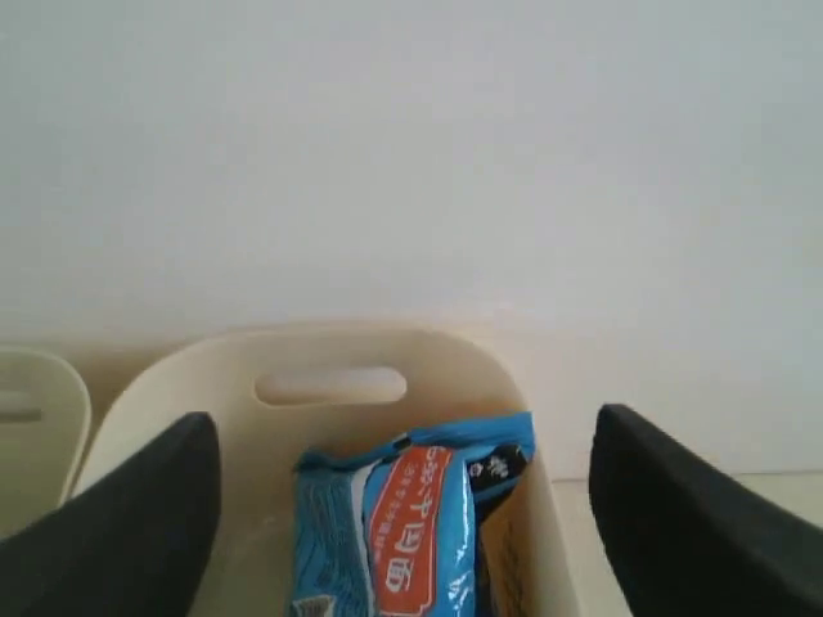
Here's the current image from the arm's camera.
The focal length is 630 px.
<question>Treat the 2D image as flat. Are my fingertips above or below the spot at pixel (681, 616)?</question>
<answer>above</answer>
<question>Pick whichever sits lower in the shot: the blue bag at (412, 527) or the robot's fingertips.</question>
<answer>the blue bag at (412, 527)</answer>
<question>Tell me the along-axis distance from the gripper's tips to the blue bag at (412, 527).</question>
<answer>9.4 cm</answer>
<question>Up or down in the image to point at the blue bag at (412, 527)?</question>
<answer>down</answer>
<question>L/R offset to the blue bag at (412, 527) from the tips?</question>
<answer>right by 0.3 cm</answer>
